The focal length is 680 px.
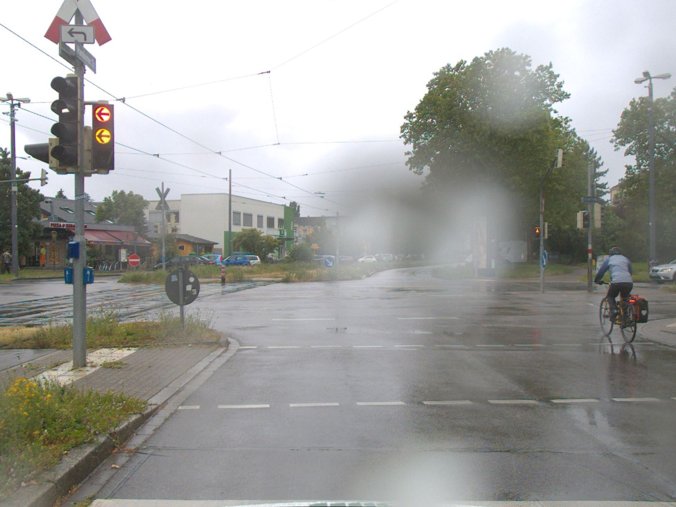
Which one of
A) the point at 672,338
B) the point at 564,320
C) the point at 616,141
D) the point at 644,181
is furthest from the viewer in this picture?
the point at 644,181

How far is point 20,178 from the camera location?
50.4 m

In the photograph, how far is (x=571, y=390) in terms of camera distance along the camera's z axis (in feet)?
25.3

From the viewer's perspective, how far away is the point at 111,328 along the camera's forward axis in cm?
1141

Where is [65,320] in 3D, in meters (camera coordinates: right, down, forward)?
(-4.34, 1.01, 10.81)

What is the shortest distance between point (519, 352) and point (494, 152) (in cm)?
4477

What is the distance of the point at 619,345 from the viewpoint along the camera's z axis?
1156cm

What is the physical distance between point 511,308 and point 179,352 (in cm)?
1080

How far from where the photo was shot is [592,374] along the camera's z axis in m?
8.69

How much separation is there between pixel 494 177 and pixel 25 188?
35.2m

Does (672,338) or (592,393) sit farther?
(672,338)

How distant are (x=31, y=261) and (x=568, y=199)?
153 feet

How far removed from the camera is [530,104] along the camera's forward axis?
56.3 metres

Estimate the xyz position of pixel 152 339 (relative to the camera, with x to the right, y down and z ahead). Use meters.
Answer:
(-2.99, 1.32, 10.96)

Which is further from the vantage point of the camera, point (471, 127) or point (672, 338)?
point (471, 127)

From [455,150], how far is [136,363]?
4274cm

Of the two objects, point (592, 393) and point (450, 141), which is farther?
point (450, 141)

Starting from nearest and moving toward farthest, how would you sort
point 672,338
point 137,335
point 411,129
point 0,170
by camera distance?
point 137,335, point 672,338, point 0,170, point 411,129

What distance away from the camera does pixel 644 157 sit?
148ft

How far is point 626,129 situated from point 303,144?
2015cm

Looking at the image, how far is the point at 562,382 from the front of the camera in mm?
8125

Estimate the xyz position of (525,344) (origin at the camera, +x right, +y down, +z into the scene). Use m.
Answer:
(3.15, 1.45, 11.51)

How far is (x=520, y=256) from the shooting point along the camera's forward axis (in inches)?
3113
